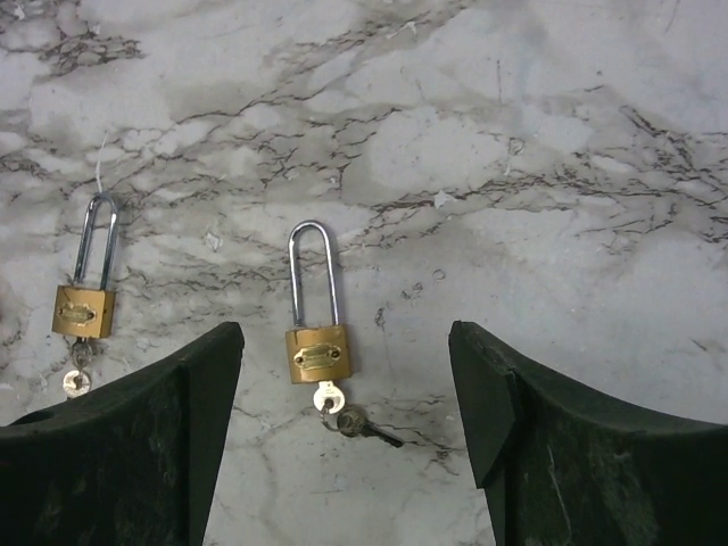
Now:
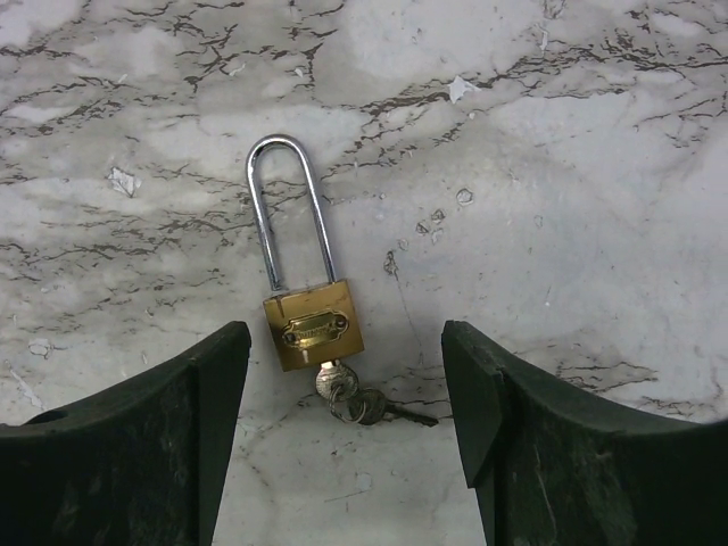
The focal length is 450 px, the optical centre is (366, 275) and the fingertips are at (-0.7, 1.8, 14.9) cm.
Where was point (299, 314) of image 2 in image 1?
[307, 344]
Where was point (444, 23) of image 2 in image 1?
[435, 154]
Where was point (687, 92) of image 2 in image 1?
[620, 213]
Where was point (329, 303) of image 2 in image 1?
[328, 339]
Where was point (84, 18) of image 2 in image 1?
[207, 140]
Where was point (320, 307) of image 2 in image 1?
[322, 341]
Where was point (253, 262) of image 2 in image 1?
[285, 304]
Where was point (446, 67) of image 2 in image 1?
[433, 183]
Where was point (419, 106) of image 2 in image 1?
[411, 208]
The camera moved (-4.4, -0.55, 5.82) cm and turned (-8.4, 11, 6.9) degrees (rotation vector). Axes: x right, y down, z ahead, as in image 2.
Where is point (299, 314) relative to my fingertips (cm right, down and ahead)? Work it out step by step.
Same point in image 1: (307, 344)
Lens distortion: small
Without the rotation = (307, 344) rotated by (8.4, -11, -6.9) degrees = (222, 291)
Shift in x = 222 - 299 = -77 px
Pixels from centre = 222 - 366 = -144 px
Depth = (focal length · move right - pixels from centre · move ahead) / shift = (450 · (-4.4) - (-144) · 5.82) / (-77) = (-1980 - (-838.08)) / (-77) = -1141.92 / (-77) = 14.8 cm
Right of the camera = (x - centre x) · depth / focal length = (299 - 366) · 14.8 / 450 = -2.2 cm
Down from the camera = (y - centre y) · depth / focal length = (314 - 275) · 14.8 / 450 = 1.3 cm
From the fingertips = (right, down, depth) - fingertips = (-2.2, 1.3, 14.8) - (-0.7, 1.8, 14.9) = (-1.5, -0.5, -0.1) cm
Is that point where the fingertips would close? yes
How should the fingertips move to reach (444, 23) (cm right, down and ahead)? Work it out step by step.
Same point in image 1: (435, 154)
Lens distortion: small
Without the rotation = (435, 154) rotated by (8.4, -11, -6.9) degrees = (330, 78)
Shift in x = 330 - 444 = -114 px
Pixels from centre = 330 - 366 = -36 px
Depth = (focal length · move right - pixels from centre · move ahead) / shift = (450 · (-4.4) - (-36) · 5.82) / (-114) = (-1980 - (-209.52)) / (-114) = -1770.48 / (-114) = 15.5 cm
Right of the camera = (x - centre x) · depth / focal length = (444 - 366) · 15.5 / 450 = 2.7 cm
Down from the camera = (y - centre y) · depth / focal length = (23 - 275) · 15.5 / 450 = -8.7 cm
From the fingertips = (right, down, depth) - fingertips = (2.7, -8.7, 15.5) - (-0.7, 1.8, 14.9) = (3.4, -10.5, 0.6) cm
Is that point where the fingertips would close? no
